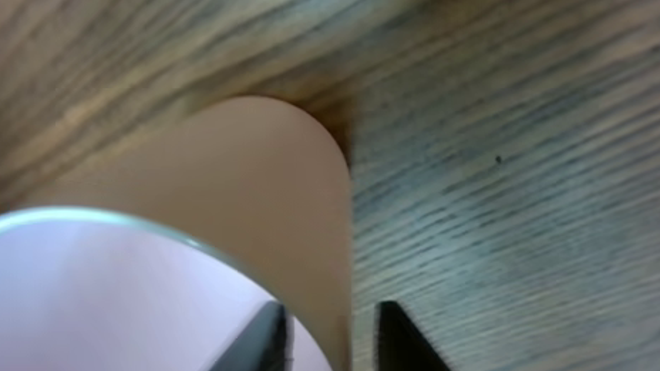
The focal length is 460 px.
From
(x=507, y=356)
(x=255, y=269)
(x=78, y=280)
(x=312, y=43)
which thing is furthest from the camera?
(x=507, y=356)

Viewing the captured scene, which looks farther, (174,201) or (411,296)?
(411,296)

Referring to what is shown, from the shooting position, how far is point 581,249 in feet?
0.495

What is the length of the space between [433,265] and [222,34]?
0.339ft

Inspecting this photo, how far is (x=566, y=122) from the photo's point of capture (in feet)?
0.432

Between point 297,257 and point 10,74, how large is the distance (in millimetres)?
136

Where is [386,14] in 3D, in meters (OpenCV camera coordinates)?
(0.015, -0.047, 0.125)

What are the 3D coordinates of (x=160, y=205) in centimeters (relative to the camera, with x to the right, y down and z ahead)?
(-2.5, 0.3, 6.9)

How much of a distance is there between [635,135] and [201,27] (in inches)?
5.10

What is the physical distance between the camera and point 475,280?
0.163 metres

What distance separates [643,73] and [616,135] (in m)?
0.019

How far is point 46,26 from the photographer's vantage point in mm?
142

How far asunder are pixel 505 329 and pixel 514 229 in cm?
4.3

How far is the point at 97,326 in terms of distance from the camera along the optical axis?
0.111 m

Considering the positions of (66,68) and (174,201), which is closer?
(174,201)

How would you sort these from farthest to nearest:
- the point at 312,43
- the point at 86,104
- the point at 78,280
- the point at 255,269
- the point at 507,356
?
the point at 507,356 → the point at 86,104 → the point at 312,43 → the point at 78,280 → the point at 255,269

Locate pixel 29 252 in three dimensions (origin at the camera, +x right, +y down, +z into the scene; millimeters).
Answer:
(-59, 13, 89)

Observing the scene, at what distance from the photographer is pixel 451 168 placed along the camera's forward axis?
0.473 feet

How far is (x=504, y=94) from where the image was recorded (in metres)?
0.131

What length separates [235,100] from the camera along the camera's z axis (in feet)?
0.465

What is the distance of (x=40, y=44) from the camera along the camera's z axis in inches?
5.72
